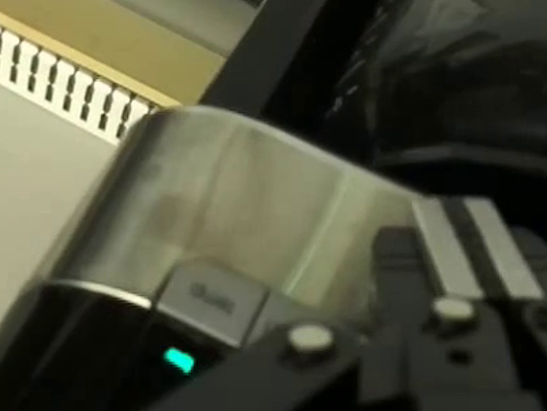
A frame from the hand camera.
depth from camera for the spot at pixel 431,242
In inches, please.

Roughly 6.1 in.

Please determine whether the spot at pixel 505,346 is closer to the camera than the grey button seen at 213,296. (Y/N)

Y

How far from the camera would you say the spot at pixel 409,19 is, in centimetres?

It's 28.9 cm away.

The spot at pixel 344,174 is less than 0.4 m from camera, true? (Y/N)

Y

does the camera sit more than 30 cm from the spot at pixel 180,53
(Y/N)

Y

